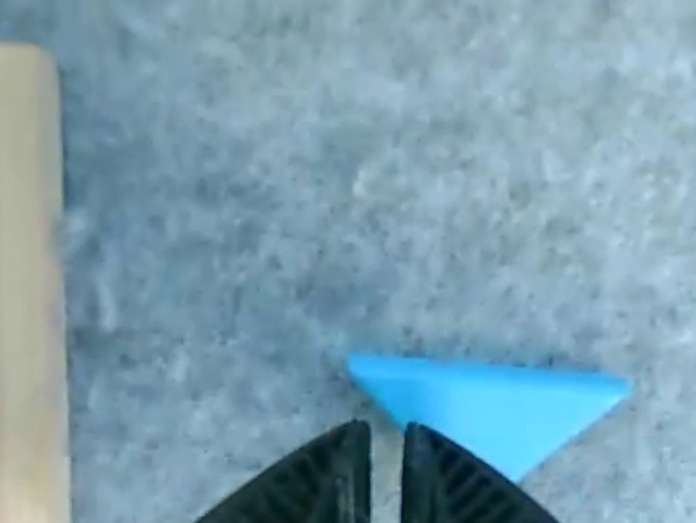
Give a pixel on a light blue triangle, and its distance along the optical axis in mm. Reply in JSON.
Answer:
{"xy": [492, 407], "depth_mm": 123}

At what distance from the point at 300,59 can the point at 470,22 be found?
0.028 meters

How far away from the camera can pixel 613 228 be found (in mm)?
124

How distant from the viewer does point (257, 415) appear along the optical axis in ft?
0.427

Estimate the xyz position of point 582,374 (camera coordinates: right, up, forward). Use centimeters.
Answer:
(4.1, -2.0, 12.5)

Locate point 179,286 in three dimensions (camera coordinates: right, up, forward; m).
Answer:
(-0.028, -0.004, 0.129)

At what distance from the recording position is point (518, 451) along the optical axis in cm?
12.4

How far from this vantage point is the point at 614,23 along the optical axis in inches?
4.76

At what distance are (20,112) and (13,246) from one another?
2.0cm

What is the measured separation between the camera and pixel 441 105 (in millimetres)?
124

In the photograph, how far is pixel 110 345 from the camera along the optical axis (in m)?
0.130

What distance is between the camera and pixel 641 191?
0.404ft

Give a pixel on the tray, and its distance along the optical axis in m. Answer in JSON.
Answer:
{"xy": [25, 341], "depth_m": 0.122}

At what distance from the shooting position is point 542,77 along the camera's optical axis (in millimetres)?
122

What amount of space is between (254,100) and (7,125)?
3.7 cm
